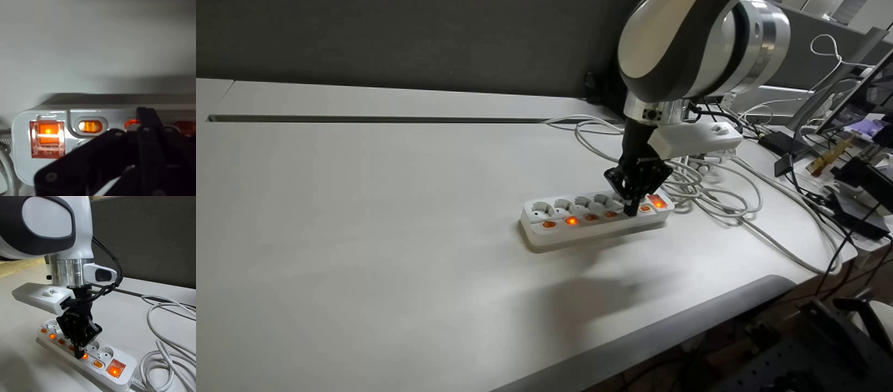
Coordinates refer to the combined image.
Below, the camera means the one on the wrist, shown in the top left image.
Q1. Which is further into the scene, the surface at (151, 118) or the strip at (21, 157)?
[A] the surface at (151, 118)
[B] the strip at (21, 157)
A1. B

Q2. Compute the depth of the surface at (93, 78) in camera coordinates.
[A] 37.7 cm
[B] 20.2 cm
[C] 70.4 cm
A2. B

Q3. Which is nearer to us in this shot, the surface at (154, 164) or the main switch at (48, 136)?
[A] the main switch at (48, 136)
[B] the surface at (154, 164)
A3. B

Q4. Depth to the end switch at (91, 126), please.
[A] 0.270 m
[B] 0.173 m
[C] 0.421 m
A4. B

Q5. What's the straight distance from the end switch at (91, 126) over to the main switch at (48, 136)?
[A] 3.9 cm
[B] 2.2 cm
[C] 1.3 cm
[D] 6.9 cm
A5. A

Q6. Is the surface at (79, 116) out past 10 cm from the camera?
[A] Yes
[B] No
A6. A

